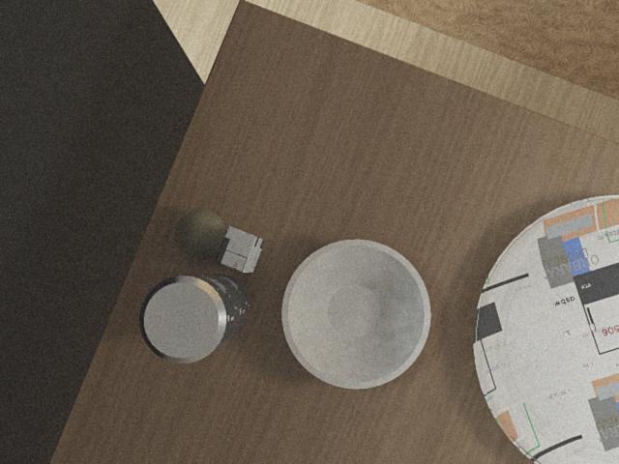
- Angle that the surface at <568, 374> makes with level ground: 0°
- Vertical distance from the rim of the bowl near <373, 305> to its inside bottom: 2.7 cm
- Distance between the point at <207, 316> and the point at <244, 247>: 8.3 cm
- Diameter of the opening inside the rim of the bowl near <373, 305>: 10.5 cm
